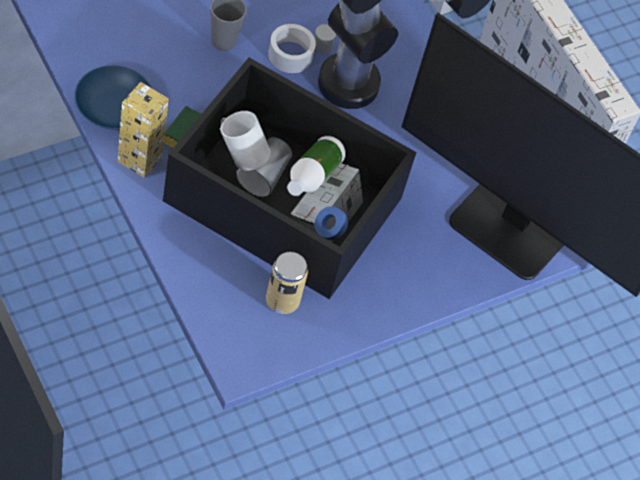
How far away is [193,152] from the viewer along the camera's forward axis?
3.626 metres

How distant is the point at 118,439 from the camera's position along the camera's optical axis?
14.402ft

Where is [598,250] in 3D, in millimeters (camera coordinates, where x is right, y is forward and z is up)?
(558, 3592, -21)

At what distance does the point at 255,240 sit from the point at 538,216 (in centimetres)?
57.9

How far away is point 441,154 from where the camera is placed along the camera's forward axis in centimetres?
372.7

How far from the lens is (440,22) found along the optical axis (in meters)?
3.451

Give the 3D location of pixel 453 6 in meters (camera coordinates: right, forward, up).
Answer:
(0.280, 3.763, 0.490)

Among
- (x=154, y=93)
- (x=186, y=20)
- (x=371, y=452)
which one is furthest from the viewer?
(x=371, y=452)

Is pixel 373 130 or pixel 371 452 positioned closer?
pixel 373 130

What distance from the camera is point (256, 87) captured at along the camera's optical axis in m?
3.715

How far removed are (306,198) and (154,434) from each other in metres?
1.059

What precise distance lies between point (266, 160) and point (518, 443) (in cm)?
129.0

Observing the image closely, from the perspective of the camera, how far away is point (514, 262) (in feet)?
12.115

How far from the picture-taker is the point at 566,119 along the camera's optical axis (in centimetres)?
339.6

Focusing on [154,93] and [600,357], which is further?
[600,357]

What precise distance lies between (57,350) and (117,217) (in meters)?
0.428

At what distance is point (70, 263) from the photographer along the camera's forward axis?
15.207ft
